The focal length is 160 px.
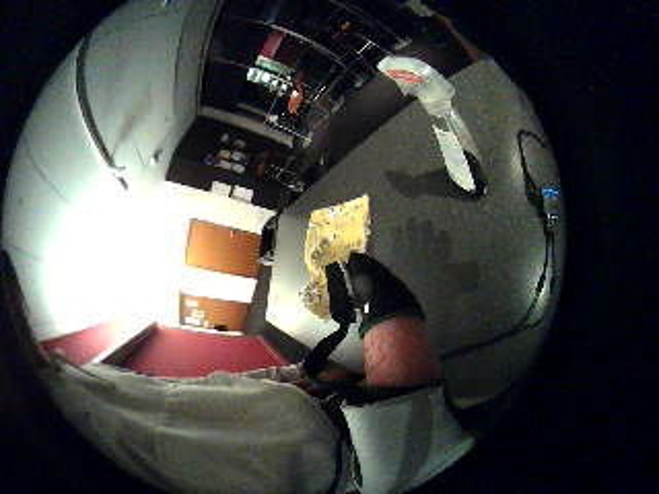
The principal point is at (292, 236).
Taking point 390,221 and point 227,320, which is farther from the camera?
point 227,320

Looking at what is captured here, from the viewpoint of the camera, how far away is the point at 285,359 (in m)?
2.027

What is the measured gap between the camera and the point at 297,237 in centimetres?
77.6

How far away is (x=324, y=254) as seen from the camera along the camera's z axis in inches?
17.40

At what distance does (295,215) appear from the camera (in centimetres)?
87.7

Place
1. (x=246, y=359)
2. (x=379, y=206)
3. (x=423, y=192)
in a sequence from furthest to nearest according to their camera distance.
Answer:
(x=246, y=359)
(x=379, y=206)
(x=423, y=192)

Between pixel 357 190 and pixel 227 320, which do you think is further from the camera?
pixel 227 320

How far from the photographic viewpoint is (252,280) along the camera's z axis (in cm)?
431.3

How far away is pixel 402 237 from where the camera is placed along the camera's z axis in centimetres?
30.8

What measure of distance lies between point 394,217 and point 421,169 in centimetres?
13.4

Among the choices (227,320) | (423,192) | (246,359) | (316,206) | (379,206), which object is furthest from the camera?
(227,320)

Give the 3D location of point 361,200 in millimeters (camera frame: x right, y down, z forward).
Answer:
(199, -103, 433)

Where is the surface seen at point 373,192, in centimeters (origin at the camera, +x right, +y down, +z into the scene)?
(23.1, -12.5, 41.5)

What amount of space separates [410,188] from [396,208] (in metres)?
0.061

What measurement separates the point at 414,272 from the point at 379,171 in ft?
0.980

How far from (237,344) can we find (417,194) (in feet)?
10.031

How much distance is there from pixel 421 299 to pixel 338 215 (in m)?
0.328

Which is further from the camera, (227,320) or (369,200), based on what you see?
(227,320)

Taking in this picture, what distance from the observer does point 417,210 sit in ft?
0.946

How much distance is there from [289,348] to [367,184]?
244.5 centimetres

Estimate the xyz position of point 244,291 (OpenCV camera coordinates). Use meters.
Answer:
(-1.363, 1.553, 4.252)

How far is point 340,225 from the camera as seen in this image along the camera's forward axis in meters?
0.470

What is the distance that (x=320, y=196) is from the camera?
0.687m
